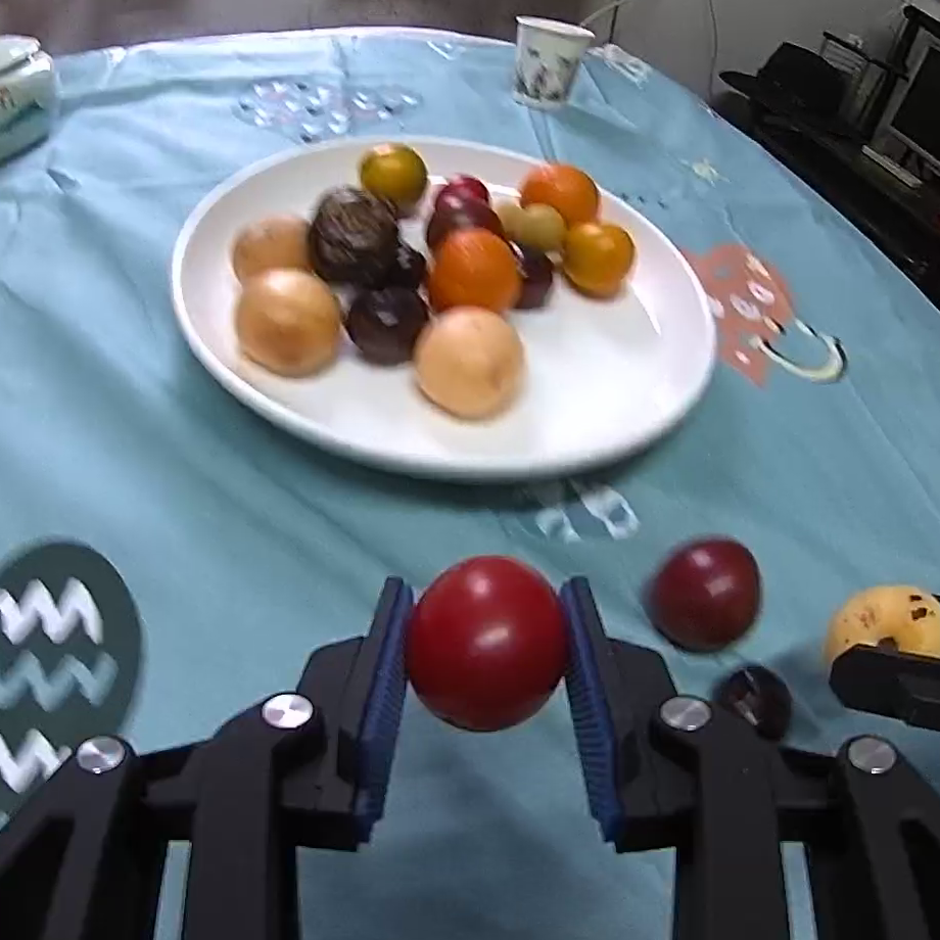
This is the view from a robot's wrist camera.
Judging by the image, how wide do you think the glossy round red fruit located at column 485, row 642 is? 2.8 cm
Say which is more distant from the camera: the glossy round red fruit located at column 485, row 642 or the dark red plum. the dark red plum
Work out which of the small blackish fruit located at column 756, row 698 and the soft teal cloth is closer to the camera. the small blackish fruit
